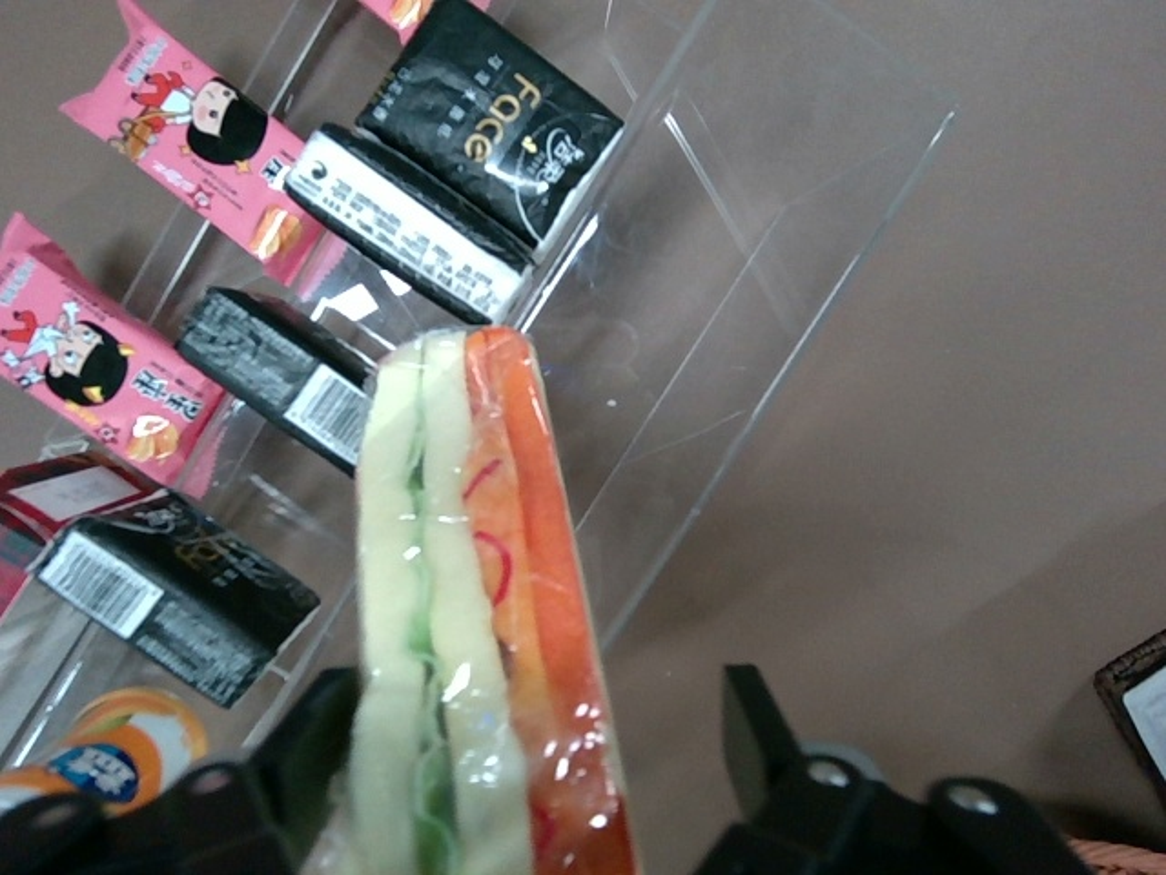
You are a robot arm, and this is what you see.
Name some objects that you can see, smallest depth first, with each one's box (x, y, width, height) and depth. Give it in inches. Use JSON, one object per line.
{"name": "black tissue packet", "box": [284, 124, 248, 200], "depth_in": 8.0}
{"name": "black tissue packet", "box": [177, 288, 196, 188], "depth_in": 8.1}
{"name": "black tissue packet", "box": [33, 490, 288, 217], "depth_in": 8.5}
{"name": "black tissue packet", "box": [357, 0, 266, 261], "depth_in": 8.7}
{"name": "orange and white container", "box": [0, 687, 208, 128], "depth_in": 9.5}
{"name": "pink snack packet", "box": [60, 0, 262, 284], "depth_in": 10.6}
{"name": "pink snack packet", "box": [0, 213, 226, 274], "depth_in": 11.0}
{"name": "clear acrylic display stand", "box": [0, 0, 953, 764], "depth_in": 13.7}

